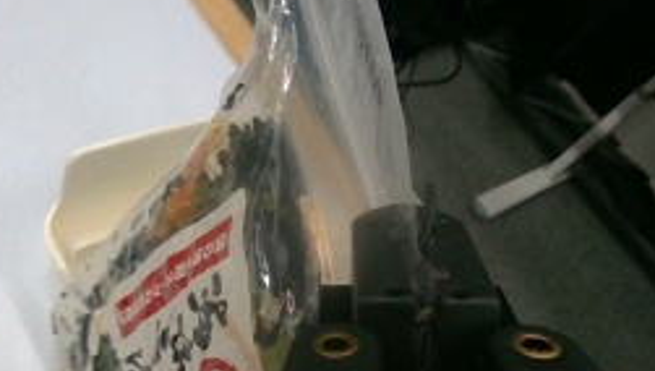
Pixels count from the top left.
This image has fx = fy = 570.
- Between the point at x=19, y=95 and the point at x=643, y=322, which is nearer the lens?
- The point at x=19, y=95.
- Which is closer: the point at x=549, y=95, the point at x=37, y=330?
- The point at x=37, y=330.
- Which one is deeper in the image, the point at x=43, y=61 or the point at x=635, y=351?
- The point at x=635, y=351.
